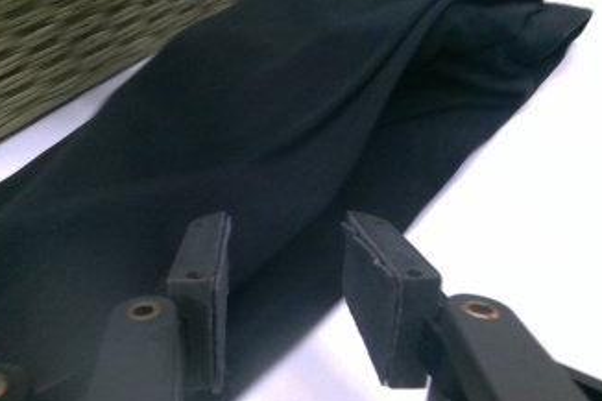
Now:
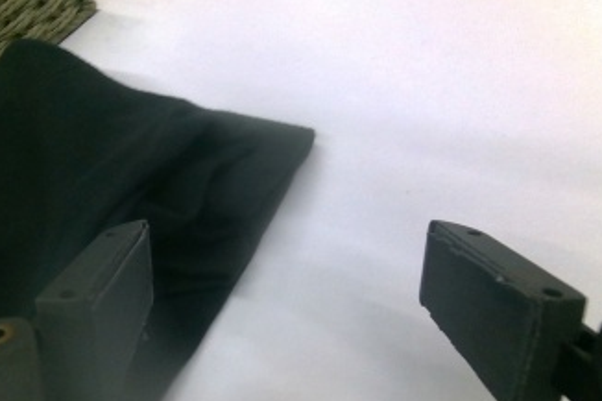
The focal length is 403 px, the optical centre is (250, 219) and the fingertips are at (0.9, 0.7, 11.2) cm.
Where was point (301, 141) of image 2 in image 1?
[581, 17]
